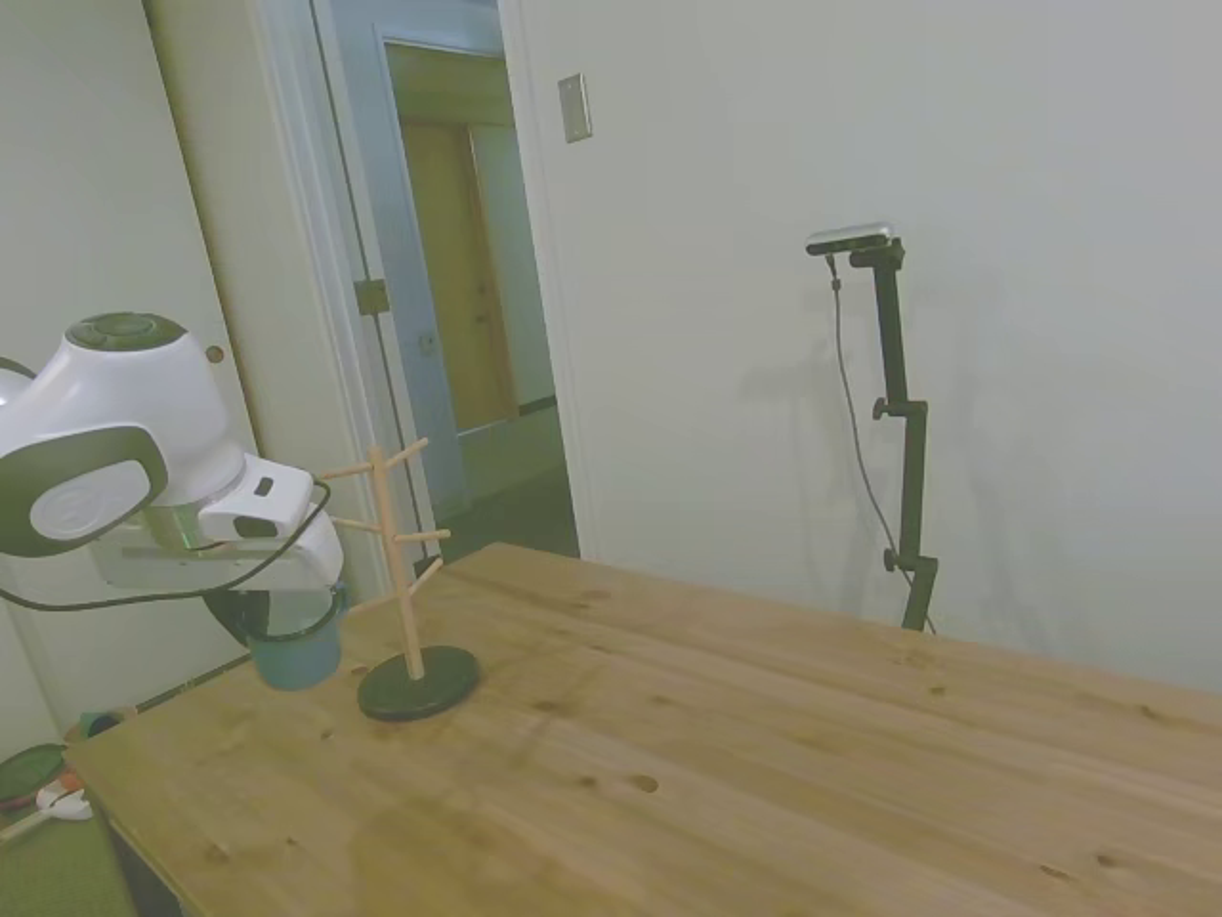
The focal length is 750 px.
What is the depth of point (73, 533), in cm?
49.1
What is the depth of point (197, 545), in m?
0.614
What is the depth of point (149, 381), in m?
0.510
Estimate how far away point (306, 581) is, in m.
0.662
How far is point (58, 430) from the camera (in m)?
0.477
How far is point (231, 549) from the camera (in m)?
0.639
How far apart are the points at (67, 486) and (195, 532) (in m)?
0.124
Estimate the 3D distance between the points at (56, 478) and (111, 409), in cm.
5.6
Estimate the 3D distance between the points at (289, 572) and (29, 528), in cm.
21.0
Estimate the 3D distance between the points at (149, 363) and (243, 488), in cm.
13.3
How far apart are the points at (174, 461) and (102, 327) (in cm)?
10.2
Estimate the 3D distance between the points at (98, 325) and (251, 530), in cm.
18.3
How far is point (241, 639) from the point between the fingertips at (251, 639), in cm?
1.8
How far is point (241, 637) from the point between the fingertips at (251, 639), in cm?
2.0
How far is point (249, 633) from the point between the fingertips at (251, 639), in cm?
2.6
